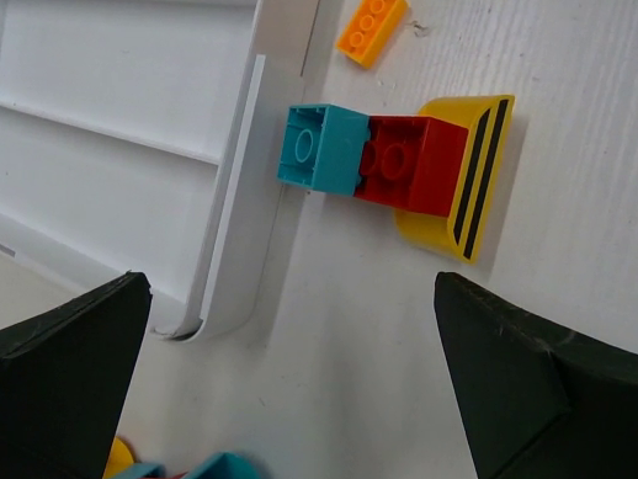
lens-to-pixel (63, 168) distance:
307 mm.
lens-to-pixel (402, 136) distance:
172 mm.
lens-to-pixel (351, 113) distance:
176 mm.
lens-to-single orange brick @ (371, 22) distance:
205 mm.
